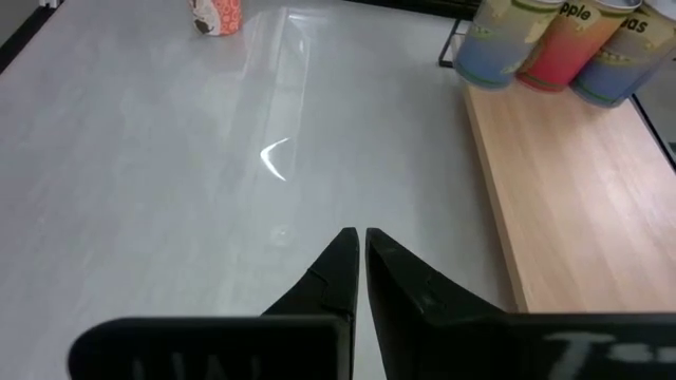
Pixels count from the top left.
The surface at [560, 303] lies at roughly 251 millimeters from the camera.
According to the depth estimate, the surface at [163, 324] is 36 millimeters from the camera.
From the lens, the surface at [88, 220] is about 284 millimeters away.
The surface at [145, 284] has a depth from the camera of 263 millimeters.
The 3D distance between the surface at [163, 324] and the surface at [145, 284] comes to 267 millimeters.
